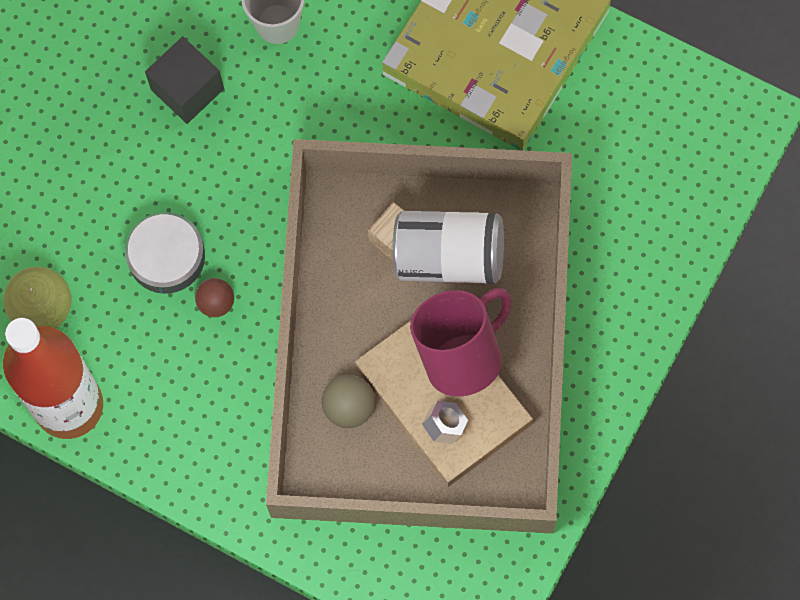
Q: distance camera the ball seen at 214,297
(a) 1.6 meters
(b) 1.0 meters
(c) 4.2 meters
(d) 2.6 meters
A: d
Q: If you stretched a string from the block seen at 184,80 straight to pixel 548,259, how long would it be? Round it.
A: 0.4 meters
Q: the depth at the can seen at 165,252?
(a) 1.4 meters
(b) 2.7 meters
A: b
